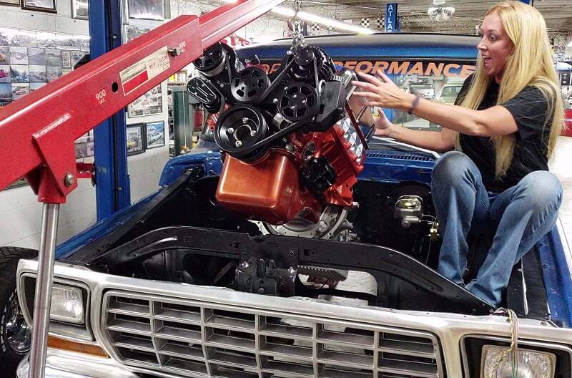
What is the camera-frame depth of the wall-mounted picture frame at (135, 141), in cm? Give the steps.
Opposite edges: (135, 123), (136, 154)
Physical size parallel to the image plane: about 26.8 cm
Size in the image = sqrt((136 - 135)^2 + (154 - 123)^2) = 31 px
Focal length: about 510 px
Depth = focal length * physical size / size in the image = 510 * 26.8 / 31 = 440.9 cm
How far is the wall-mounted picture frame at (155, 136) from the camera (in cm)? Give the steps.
Opposite edges: (155, 121), (155, 147)
Physical size parallel to the image plane: about 24.3 cm
Size in the image = 147 - 121 = 26 px
Depth = focal length * physical size / size in the image = 510 * 24.3 / 26 = 476.7 cm
